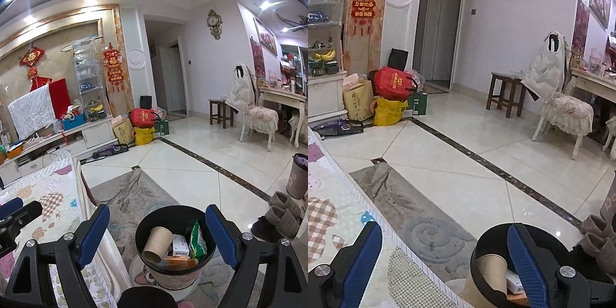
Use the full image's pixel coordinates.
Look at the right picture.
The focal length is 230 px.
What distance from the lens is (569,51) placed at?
6.613 ft

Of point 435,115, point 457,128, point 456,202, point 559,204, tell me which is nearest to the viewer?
point 456,202

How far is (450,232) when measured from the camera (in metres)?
0.917

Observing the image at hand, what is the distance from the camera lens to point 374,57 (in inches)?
76.01

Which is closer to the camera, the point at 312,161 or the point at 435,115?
the point at 312,161

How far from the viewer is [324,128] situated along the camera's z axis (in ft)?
4.914

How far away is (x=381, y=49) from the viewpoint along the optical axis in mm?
1940

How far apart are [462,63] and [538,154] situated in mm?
2107

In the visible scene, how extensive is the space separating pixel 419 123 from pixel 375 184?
3.280 feet

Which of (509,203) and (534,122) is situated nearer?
(509,203)

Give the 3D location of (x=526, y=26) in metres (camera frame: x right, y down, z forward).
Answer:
(0.818, -1.567, 2.394)

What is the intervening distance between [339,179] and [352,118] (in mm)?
1588

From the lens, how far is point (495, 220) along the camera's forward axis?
3.408ft

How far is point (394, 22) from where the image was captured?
1937mm

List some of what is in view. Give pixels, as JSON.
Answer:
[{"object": "bin", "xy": [477, 255]}]

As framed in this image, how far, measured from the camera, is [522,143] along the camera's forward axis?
1.990 meters

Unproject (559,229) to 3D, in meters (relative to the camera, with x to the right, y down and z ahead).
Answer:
(0.506, 0.372, 1.041)

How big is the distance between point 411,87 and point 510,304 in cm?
183.0
